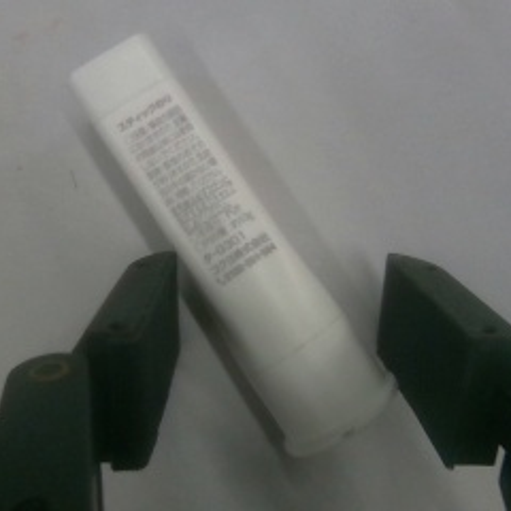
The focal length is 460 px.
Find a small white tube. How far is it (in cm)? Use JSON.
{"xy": [318, 377], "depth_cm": 8.5}
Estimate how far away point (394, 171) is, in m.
0.115
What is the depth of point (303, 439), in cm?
8.9
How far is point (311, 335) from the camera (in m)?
0.086
